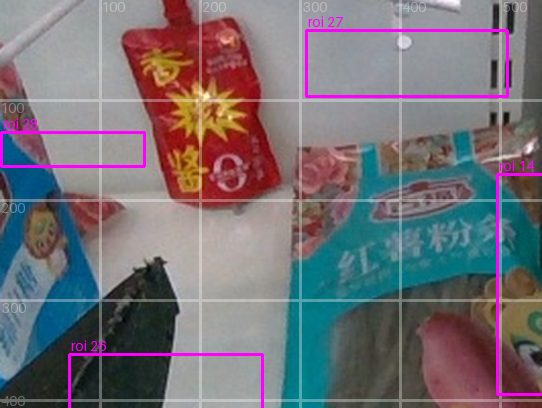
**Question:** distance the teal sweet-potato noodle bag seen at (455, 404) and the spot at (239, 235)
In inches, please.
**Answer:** Around 10.6 inches.

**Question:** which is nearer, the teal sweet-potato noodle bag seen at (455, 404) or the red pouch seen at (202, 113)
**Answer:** The teal sweet-potato noodle bag.

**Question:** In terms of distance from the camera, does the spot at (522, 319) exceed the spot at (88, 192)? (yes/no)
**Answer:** No.

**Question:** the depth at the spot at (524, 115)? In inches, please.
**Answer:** Around 26.7 inches.

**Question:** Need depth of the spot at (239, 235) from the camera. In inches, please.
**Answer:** Around 26.0 inches.

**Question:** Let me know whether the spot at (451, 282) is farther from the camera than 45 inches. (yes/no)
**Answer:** No.

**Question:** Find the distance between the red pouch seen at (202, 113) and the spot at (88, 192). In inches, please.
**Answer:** Around 5.3 inches.

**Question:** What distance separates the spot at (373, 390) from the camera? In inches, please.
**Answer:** Around 18.5 inches.

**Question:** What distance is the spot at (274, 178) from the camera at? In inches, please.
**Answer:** Around 27.3 inches.

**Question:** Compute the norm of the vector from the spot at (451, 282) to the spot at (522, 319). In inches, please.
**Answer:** Around 2.0 inches.

